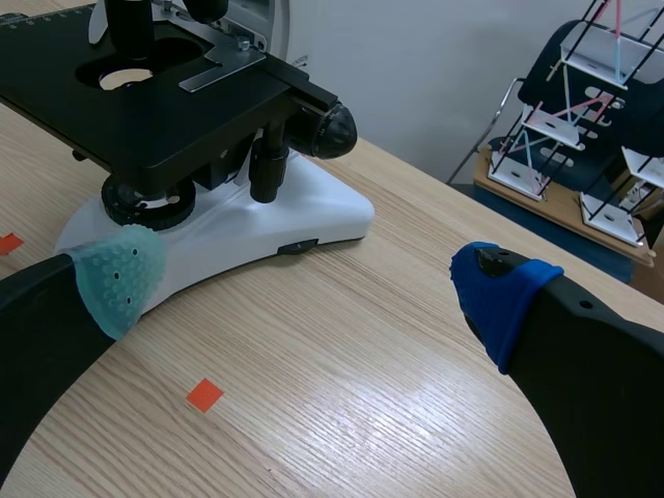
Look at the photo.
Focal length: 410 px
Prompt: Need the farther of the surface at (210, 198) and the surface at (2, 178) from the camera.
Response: That would be the surface at (2, 178).

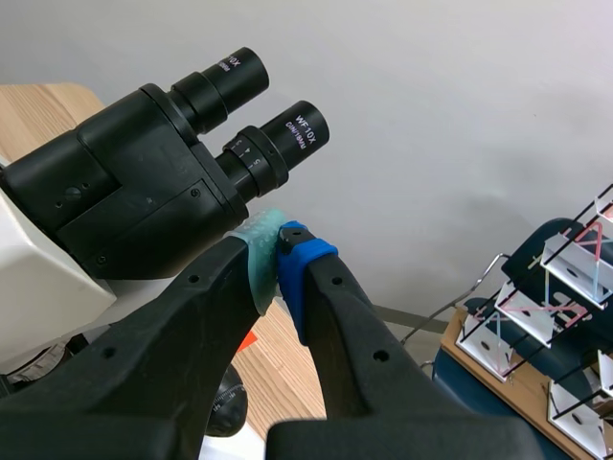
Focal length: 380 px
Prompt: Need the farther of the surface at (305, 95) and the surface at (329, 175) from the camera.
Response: That would be the surface at (329, 175).

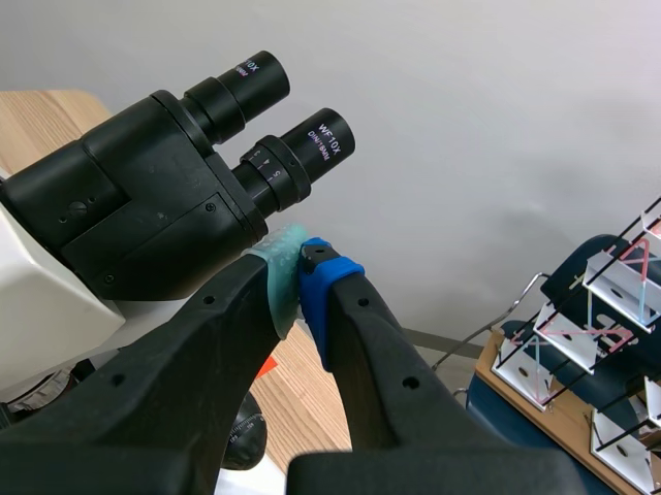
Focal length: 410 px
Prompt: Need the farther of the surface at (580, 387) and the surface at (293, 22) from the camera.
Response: That would be the surface at (580, 387).

